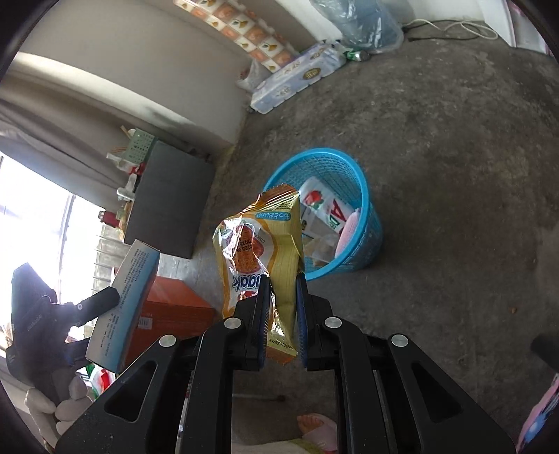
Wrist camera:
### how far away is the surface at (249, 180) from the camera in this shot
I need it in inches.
36.6 in

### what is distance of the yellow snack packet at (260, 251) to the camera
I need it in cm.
13.4 cm

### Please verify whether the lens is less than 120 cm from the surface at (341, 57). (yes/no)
yes

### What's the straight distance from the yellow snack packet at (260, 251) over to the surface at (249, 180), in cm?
83.7 cm

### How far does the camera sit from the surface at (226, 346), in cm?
6.7 cm

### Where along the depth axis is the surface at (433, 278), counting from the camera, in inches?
14.9 in

